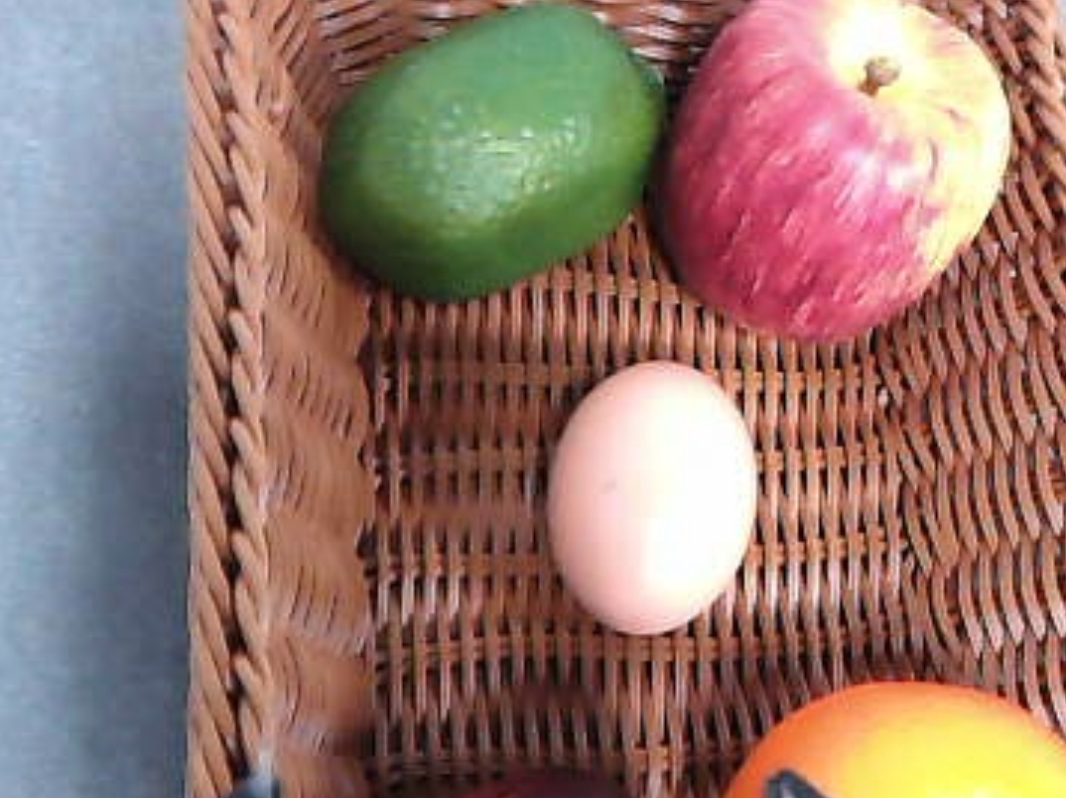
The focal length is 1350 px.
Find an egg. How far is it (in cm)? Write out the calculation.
Pixel: (653, 465)
Opposite edges: (652, 361), (652, 632)
Apparent size = 632 - 361 = 271 px
True size ≈ 5.9 cm
Distance from the camera = focal length · true size / apparent size = 1350 · 5.9 / 271 = 29.4 cm
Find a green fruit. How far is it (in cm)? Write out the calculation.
Pixel: (492, 150)
Opposite edges: (328, 230), (653, 75)
Apparent size = √((653 - 328)² + (230 - 75)²) = 360 px
True size ≈ 7.8 cm
Distance from the camera = focal length · true size / apparent size = 1350 · 7.8 / 360 = 29.2 cm
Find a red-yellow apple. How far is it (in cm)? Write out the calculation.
Pixel: (838, 144)
Opposite edges: (745, 322), (916, 5)
Apparent size = √((916 - 745)² + (322 - 5)²) = 360 px
True size ≈ 7.6 cm
Distance from the camera = focal length · true size / apparent size = 1350 · 7.6 / 360 = 28.5 cm
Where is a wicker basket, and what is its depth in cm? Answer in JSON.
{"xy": [969, 522], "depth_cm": 31.0}
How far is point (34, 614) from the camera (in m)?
0.286
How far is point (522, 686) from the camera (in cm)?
29.1
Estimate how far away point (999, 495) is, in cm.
30.4
